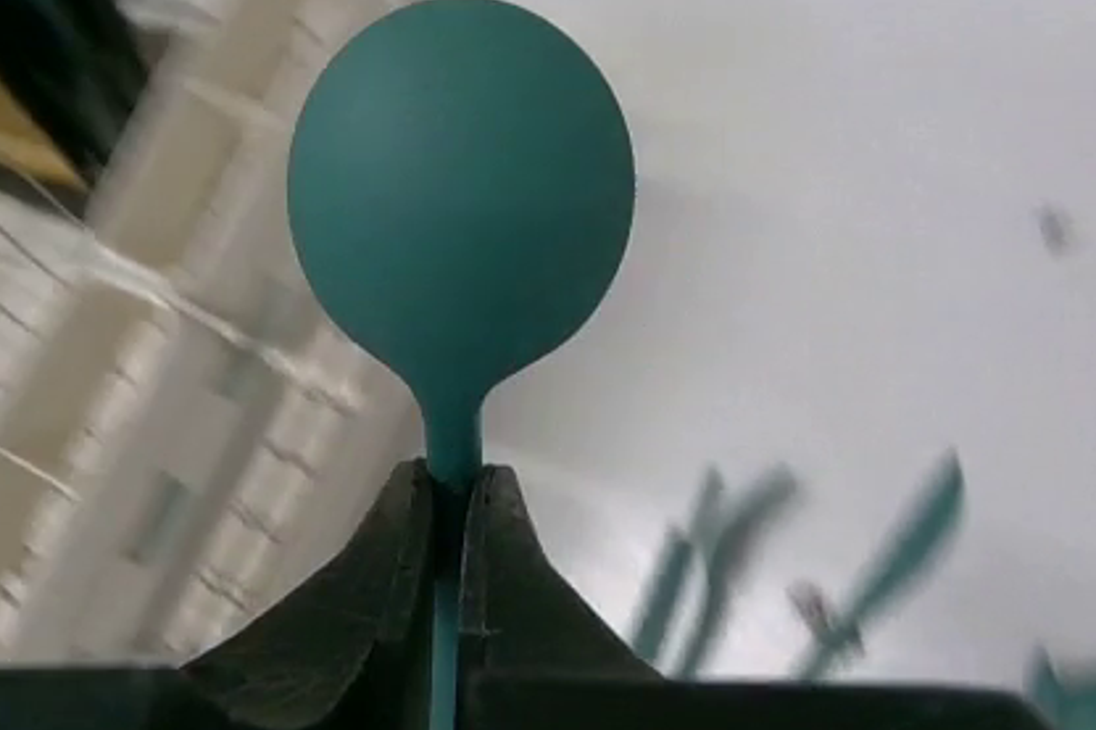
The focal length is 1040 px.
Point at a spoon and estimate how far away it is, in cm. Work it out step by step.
Position in the image: (459, 167)
Opposite edges: (288, 170), (575, 331)
Apparent span = sqrt((575 - 288)^2 + (331 - 170)^2) = 329 px
Real span ≈ 3.9 cm
Distance from the camera = focal length * real span / apparent span = 1040 * 3.9 / 329 = 12.3 cm
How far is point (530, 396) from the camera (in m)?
0.45
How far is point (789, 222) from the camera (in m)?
0.43
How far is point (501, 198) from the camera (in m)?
0.12
